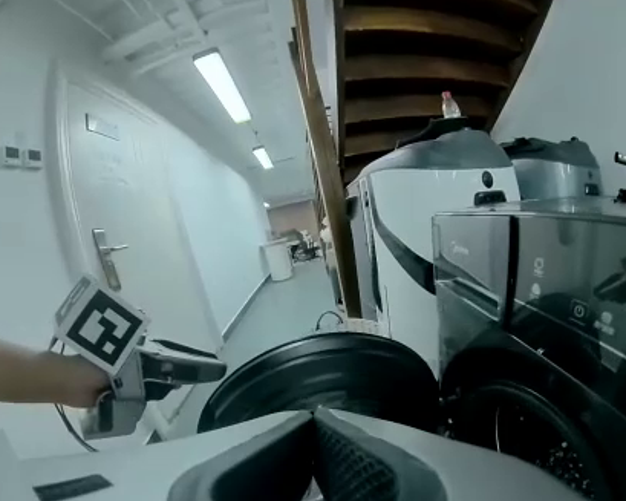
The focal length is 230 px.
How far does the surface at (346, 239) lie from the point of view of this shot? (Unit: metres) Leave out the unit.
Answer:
1.71
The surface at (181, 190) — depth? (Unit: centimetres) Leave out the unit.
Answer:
201
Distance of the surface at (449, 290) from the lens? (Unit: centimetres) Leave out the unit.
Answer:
35
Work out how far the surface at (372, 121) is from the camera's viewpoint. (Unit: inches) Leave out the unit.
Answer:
56
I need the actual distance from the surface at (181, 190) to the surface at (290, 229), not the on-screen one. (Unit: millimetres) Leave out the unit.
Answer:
2662
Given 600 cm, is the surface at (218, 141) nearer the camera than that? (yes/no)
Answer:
yes
